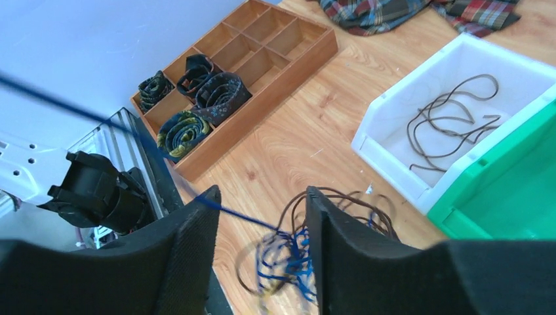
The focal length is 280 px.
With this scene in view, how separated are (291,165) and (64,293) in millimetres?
379

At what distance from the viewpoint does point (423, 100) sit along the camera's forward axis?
36.6 centimetres

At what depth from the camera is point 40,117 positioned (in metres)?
0.588

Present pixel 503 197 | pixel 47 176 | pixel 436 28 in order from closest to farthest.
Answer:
1. pixel 503 197
2. pixel 47 176
3. pixel 436 28

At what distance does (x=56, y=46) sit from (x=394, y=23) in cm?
61.9

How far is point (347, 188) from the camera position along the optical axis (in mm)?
368

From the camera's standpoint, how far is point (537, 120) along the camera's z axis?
251 millimetres

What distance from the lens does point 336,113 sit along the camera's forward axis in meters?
0.436

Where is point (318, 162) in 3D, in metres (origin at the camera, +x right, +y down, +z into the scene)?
(0.061, 0.009, 0.403)

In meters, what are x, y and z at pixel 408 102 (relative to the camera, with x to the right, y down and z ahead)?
(0.165, -0.066, 0.347)

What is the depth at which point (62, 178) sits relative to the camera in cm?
34.0

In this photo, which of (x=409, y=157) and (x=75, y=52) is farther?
(x=75, y=52)

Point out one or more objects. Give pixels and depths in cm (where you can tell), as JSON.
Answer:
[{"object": "white bin", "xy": [387, 112], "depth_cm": 33.7}, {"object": "wooden divided tray", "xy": [263, 58], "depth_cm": 51.8}, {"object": "cables", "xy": [293, 251]}, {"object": "taut blue strand", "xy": [86, 114]}]

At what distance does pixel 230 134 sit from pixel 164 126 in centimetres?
11.3

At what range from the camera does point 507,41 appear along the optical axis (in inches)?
15.45

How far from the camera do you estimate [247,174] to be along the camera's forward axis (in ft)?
1.435

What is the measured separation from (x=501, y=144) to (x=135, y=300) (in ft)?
1.003

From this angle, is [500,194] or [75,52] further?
[75,52]
